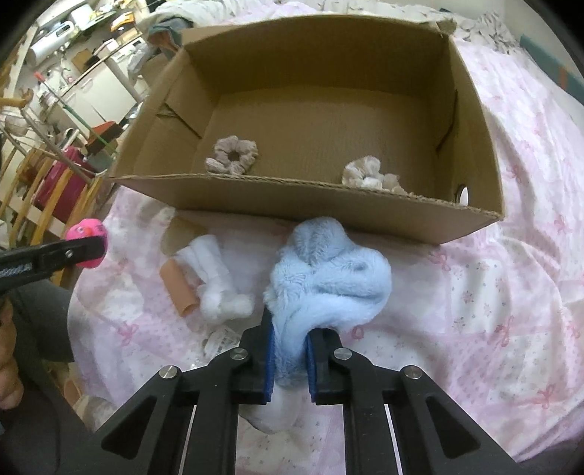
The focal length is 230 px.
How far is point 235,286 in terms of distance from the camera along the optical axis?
17.3cm

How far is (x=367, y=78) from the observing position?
0.200 metres

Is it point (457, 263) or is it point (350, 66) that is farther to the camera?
point (350, 66)

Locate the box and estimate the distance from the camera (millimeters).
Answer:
(330, 211), 139 millimeters

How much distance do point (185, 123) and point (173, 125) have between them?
0.020 m

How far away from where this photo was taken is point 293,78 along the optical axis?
0.741ft

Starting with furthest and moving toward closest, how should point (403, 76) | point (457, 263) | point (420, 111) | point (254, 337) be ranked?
point (420, 111) → point (403, 76) → point (457, 263) → point (254, 337)

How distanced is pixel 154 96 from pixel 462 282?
319 mm

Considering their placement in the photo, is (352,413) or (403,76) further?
(403,76)

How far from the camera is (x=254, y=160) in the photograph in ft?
0.724

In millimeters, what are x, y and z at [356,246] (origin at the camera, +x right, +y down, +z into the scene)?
(35, 5, 120)

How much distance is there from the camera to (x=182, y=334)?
16.6cm

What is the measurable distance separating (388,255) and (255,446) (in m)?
0.168

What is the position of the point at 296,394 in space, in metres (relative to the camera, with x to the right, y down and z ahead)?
(0.002, 0.075, 0.091)

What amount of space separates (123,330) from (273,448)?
16.8 cm

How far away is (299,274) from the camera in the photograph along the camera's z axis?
0.109 m

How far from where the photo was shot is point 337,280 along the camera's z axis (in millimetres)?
103

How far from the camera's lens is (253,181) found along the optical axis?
11.3 centimetres
